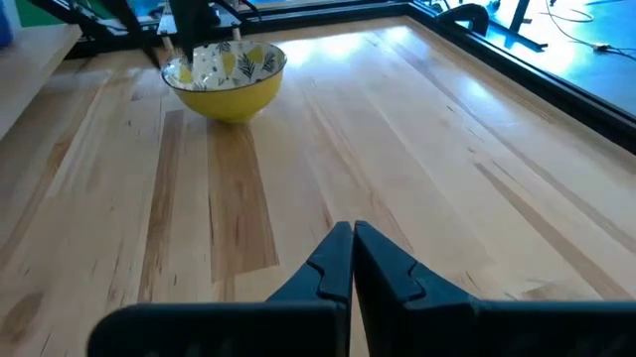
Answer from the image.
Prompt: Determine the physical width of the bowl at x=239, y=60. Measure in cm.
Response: 10.9

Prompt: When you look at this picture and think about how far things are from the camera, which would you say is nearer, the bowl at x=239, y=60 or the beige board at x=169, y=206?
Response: beige board

